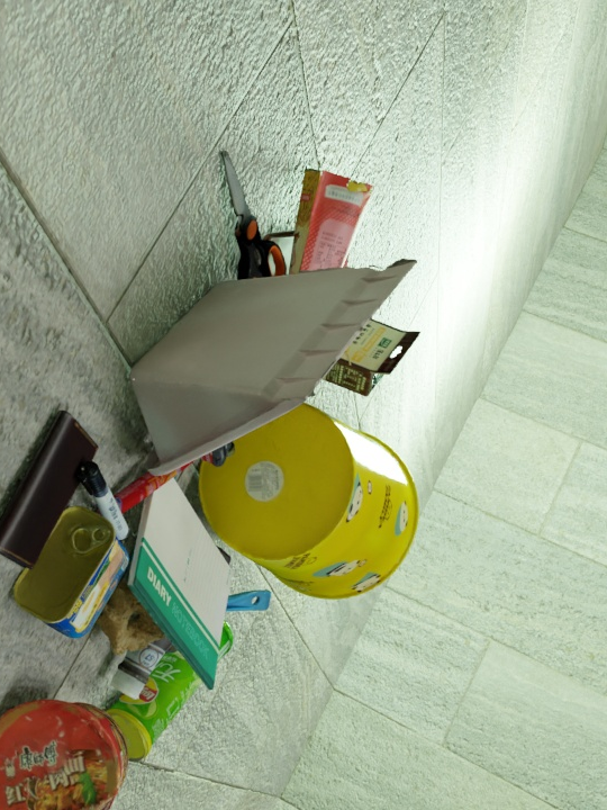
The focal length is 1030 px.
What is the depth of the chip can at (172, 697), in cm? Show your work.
Edges: (228, 623), (127, 752)
True size across the view ≈ 20.6 cm
Size in the image = √((228 − 127)² + (752 − 623)²) = 164 px
Depth = focal length × true size ÷ size in the image = 1030 × 20.6 ÷ 164 = 129.4 cm
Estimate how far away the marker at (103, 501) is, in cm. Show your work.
Edges: (82, 462), (125, 539)
True size across the view ≈ 7.9 cm
Size in the image = √((125 − 82)² + (539 − 462)²) = 88 px
Depth = focal length × true size ÷ size in the image = 1030 × 7.9 ÷ 88 = 92.5 cm
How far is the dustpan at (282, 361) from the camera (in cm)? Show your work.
Edges: (138, 406), (414, 264)
True size across the view ≈ 28.3 cm
Size in the image = √((414 − 138)² + (406 − 264)²) = 310 px
Depth = focal length × true size ÷ size in the image = 1030 × 28.3 ÷ 310 = 94.0 cm
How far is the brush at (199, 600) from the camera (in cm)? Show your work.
Edges: (192, 537), (209, 658)
True size across the view ≈ 14.8 cm
Size in the image = √((209 − 192)² + (658 − 537)²) = 122 px
Depth = focal length × true size ÷ size in the image = 1030 × 14.8 ÷ 122 = 125.0 cm
